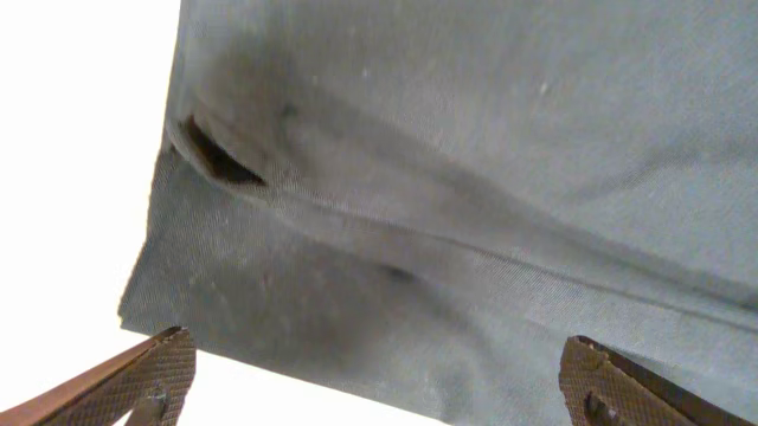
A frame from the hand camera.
Query: How far apart sideways are the gripper tips and the grey garment @ x=469, y=199, and in what direction (mm)?
Result: Right by 42 millimeters.
Query: How far away does the grey garment @ x=469, y=199 sit from the point where this was shot (mm)?
Result: About 180 millimeters.
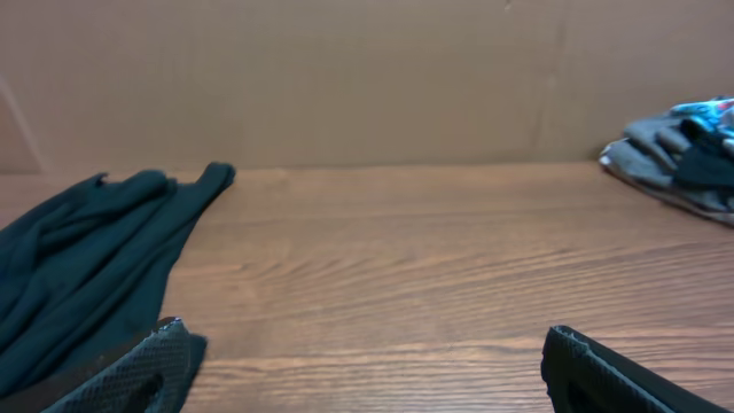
Query: How far apart sideways are the gripper tips and the dark fabric @ x=90, y=250, and in what direction (mm)?
Result: Left by 298 millimeters.
Query: How far away does the dark fabric @ x=90, y=250 sit from the point where this was shot (mm)?
Result: About 395 millimeters.
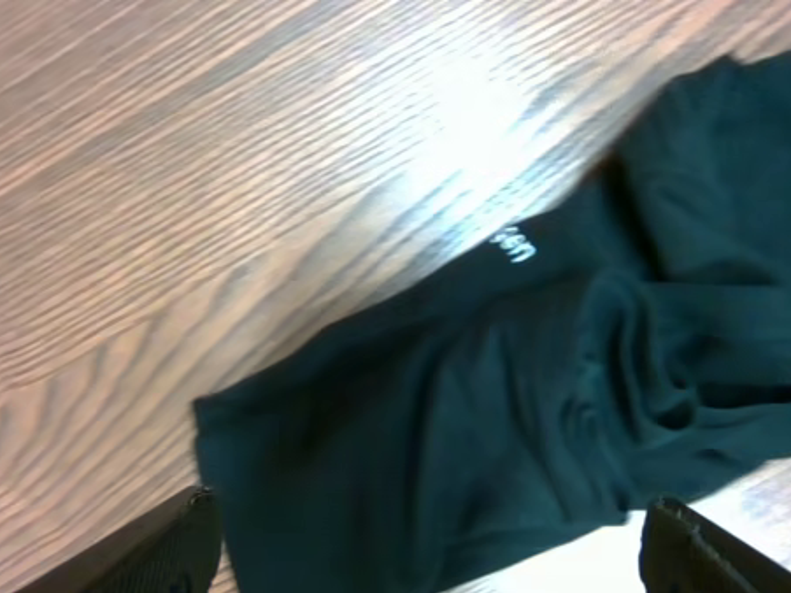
Query: How far apart sideways are the gripper tips and the dark fabric @ x=570, y=383, and in what direction (mm)?
Result: Right by 64 millimeters.
Query: How far away does the dark fabric @ x=570, y=383 sit from the point where this was shot (mm)?
Result: About 267 millimeters.
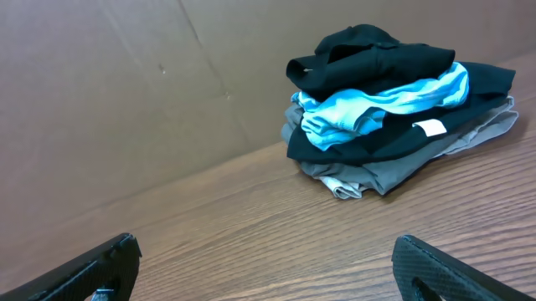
Query: How far apart sideways are the gripper tips and the dark fabric @ x=360, y=57, and in what direction (mm)?
Result: Right by 126 millimeters.
Query: How far away does the grey garment @ x=347, y=179 sit from the point where this was shot (mm)?
Result: About 372 millimeters.
